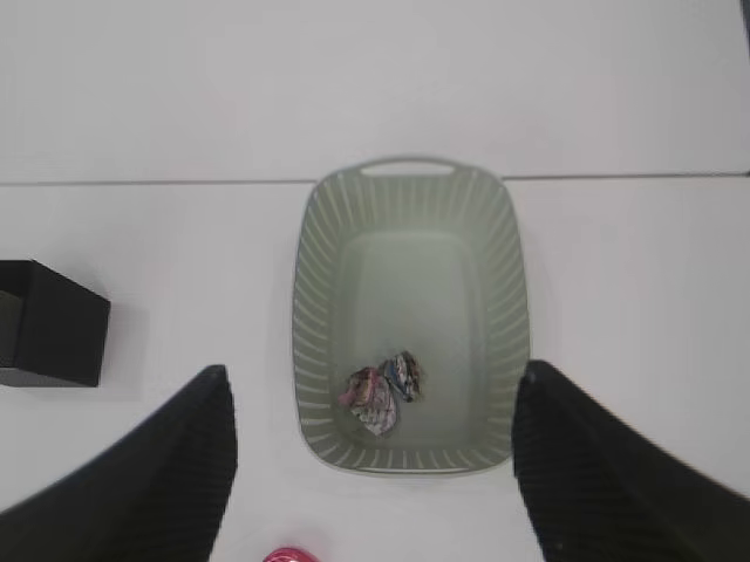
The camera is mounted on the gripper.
Q1. Relative to the gripper, how far over to the left or right is the black holder at pixel [47, 323] (cm)?
A1. left: 23.2

Q2. how far is the basket at pixel [322, 293] in front of gripper along the direction its pointing
Answer in cm.
A2. 30.8

Q3. How far must you still advance to be level with the black holder at pixel [47, 323] (cm)?
A3. 27.2

Q4. Left/right offset of the basket at pixel [322, 293] with respect to the end effector (cm)?
A4. left: 3.4

